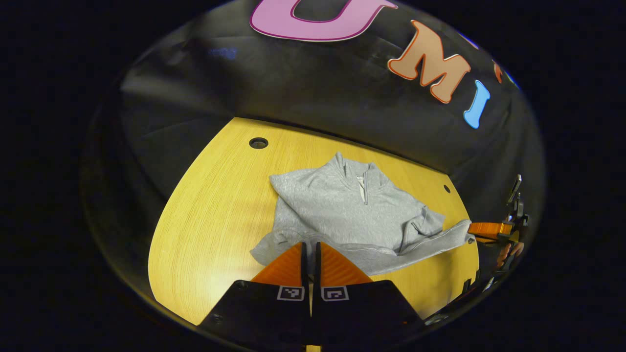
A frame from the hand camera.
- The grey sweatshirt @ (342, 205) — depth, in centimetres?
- 32.0cm or so.
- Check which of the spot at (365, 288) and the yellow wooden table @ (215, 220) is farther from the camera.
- The yellow wooden table @ (215, 220), I'd say.
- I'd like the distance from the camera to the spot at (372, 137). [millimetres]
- Close to 453mm.
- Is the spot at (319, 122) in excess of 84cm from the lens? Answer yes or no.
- No.
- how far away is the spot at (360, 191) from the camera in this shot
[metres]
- That's 0.364m.
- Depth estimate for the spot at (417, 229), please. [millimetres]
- Roughly 290mm from the viewpoint.
